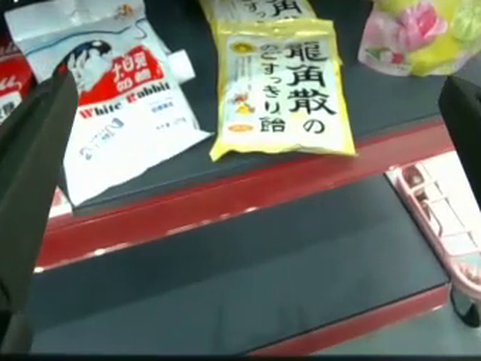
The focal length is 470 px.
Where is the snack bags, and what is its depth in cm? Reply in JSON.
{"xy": [277, 89], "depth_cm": 46.1}
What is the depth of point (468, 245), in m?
0.781
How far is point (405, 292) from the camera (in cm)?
74.8
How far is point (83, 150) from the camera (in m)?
0.413
